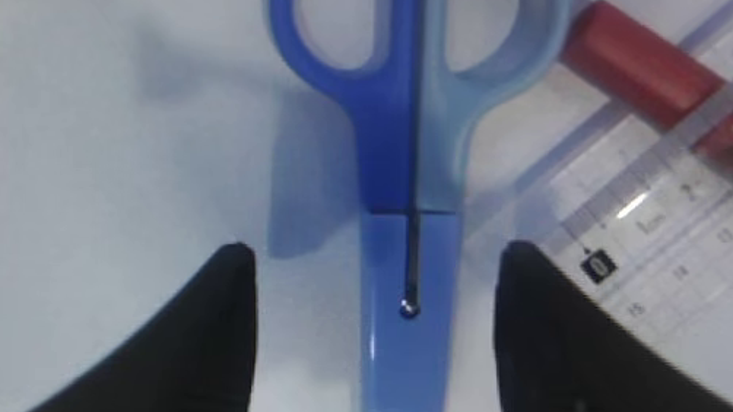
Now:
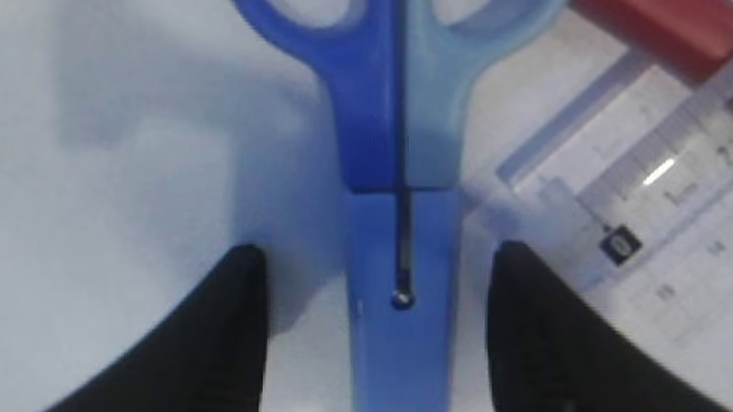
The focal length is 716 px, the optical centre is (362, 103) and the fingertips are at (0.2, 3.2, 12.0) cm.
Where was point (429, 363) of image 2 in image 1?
[432, 367]
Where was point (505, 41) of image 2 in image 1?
[505, 88]
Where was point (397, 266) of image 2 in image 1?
[406, 279]
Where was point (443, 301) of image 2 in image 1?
[445, 313]
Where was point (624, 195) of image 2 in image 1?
[602, 223]
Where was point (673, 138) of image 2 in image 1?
[645, 176]
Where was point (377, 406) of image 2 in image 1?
[383, 404]
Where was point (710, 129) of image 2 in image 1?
[676, 169]
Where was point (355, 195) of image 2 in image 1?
[372, 214]
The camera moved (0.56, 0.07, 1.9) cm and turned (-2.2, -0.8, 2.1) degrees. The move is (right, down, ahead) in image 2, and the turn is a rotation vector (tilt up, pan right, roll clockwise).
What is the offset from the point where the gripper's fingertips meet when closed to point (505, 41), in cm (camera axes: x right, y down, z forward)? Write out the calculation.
Same point in image 1: (505, 88)
Lens distortion: small, but the parallax is too slight for a reliable depth
Depth: about 10.7 cm
Right of the camera = (x - centre x) * depth / focal length = (505 - 362) * 10.7 / 716 = 2.1 cm
Down from the camera = (y - centre y) * depth / focal length = (41 - 103) * 10.7 / 716 = -0.9 cm
Offset = (right, down, depth) - fingertips = (2.1, -0.9, 10.7) - (0.2, 3.2, 12.0) = (1.9, -4.1, -1.3) cm
Between the fingers? no
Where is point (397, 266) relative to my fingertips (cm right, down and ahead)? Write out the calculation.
Same point in image 1: (406, 279)
Lens distortion: small
Corrected for the turn = (406, 279) rotated by (2.2, 0.8, -2.1) degrees = (421, 248)
Disparity in x = 421 - 397 = 24 px
Pixels from centre = 421 - 362 = 59 px
Depth = (focal length * move right - pixels from centre * move ahead) / disparity = (716 * 0.56 - 59 * 1.9) / 24 = (400.96 - 112.1) / 24 = 288.86 / 24 = 12.0 cm
Right of the camera = (x - centre x) * depth / focal length = (397 - 362) * 12.0 / 716 = 0.6 cm
Down from the camera = (y - centre y) * depth / focal length = (266 - 103) * 12.0 / 716 = 2.7 cm
Offset = (right, down, depth) - fingertips = (0.6, 2.7, 12.0) - (0.2, 3.2, 12.0) = (0.4, -0.5, 0.0) cm
Between the fingers? yes
